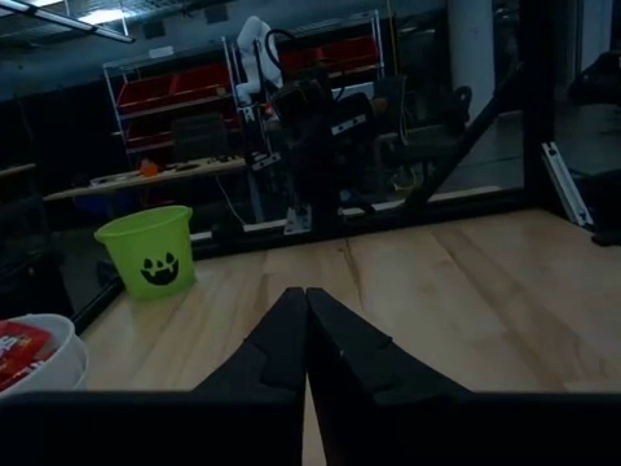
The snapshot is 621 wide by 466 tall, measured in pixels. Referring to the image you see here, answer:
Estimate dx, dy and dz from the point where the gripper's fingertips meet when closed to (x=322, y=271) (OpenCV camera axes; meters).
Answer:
(0.016, 0.037, 0.521)

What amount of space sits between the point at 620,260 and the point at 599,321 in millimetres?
150

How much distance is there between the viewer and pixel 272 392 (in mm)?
56

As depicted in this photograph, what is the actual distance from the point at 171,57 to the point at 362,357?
3.836m

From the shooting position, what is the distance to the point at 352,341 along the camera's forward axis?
7.6cm

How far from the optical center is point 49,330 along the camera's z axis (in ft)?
1.087

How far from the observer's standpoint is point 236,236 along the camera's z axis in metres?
0.790

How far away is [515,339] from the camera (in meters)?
0.406

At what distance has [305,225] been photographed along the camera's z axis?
0.771m

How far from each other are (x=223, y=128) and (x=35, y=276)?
168.1 centimetres

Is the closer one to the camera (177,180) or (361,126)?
(361,126)

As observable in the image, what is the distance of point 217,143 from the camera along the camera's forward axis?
3.184m

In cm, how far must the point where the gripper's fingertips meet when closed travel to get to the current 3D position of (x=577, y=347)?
36.5

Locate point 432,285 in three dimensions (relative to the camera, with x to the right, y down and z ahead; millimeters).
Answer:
(150, 65, 532)

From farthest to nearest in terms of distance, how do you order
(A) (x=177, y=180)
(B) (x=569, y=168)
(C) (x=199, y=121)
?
1. (C) (x=199, y=121)
2. (A) (x=177, y=180)
3. (B) (x=569, y=168)

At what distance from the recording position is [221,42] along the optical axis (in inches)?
134.68

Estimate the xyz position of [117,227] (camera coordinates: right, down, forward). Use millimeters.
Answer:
(-318, -10, 663)

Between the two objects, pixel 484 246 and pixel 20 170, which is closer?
pixel 484 246

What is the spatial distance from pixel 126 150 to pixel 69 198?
2.291ft

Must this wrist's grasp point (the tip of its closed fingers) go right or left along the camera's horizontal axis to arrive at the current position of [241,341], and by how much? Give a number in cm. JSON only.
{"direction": "left", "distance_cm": 8.1}

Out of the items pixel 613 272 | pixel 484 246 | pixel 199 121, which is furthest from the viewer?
pixel 199 121

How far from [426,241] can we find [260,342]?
635 millimetres

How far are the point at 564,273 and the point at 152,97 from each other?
355.7 centimetres

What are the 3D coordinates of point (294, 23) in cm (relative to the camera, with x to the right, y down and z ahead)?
(-14.0, -171.6, 344.5)

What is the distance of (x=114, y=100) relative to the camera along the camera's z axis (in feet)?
11.208

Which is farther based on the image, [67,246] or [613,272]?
[67,246]

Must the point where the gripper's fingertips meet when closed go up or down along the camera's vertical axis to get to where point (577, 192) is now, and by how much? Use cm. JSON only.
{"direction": "up", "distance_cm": 8.2}
